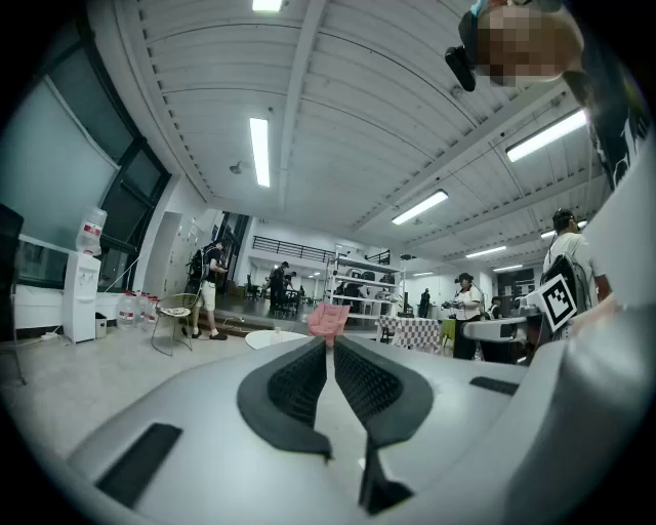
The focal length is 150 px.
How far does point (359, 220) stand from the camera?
3.701 m

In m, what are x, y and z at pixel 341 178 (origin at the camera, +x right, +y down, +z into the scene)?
(0.223, -1.372, 2.387)

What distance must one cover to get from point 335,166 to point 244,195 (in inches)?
86.29

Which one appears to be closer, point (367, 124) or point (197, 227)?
point (367, 124)

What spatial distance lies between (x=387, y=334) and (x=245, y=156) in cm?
380.2

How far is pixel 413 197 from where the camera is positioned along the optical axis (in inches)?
97.35

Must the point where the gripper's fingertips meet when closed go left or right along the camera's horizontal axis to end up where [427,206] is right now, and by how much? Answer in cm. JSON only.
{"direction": "right", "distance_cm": 157.2}

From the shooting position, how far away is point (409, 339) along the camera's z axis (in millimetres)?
1904

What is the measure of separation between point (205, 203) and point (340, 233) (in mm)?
3538

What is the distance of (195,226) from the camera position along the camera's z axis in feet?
7.498

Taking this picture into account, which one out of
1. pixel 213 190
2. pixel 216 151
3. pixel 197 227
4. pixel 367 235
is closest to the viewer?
pixel 216 151

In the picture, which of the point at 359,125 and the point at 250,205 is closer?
the point at 359,125

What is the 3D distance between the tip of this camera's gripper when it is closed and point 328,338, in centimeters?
245.0

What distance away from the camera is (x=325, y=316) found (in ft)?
9.328

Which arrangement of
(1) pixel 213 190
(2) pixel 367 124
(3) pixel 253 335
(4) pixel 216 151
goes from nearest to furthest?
(3) pixel 253 335 < (2) pixel 367 124 < (4) pixel 216 151 < (1) pixel 213 190

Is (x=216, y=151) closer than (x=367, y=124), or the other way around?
(x=367, y=124)

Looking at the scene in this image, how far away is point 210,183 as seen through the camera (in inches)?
102.69

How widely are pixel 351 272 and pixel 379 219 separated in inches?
55.79

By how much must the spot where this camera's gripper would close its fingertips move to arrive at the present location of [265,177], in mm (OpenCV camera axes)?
(-925, -1282, 1914)

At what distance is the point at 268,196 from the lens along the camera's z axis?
10.050 feet

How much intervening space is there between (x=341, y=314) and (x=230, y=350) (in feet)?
6.284

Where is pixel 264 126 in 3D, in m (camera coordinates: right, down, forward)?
(-0.645, -1.373, 1.212)

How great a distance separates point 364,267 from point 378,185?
1.956 meters

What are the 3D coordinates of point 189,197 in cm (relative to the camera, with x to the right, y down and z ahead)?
(-280.3, -129.0, 235.5)

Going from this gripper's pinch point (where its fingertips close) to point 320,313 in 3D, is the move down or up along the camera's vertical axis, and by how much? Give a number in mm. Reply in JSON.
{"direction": "down", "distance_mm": 918}

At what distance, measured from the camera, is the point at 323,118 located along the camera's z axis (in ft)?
4.585

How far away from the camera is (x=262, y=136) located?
1.339m
